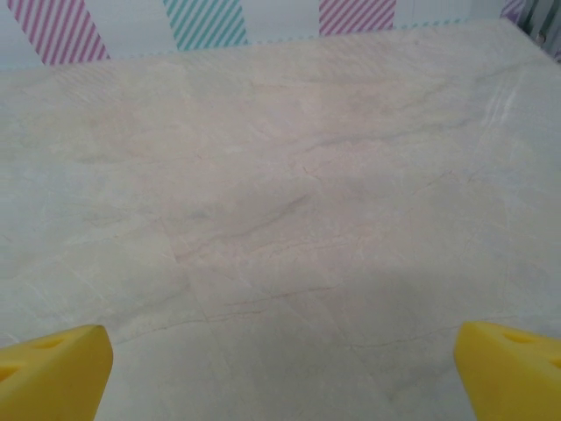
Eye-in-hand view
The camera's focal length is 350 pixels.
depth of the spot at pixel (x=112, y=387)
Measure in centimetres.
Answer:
16.8 centimetres
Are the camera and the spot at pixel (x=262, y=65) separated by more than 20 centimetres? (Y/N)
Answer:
Y
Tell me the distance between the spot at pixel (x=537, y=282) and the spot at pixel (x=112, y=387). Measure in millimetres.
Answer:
226 millimetres
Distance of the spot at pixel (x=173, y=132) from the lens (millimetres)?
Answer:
300 millimetres
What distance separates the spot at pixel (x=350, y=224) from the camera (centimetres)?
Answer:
21.9 centimetres
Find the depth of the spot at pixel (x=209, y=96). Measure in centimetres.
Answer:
33.2 centimetres
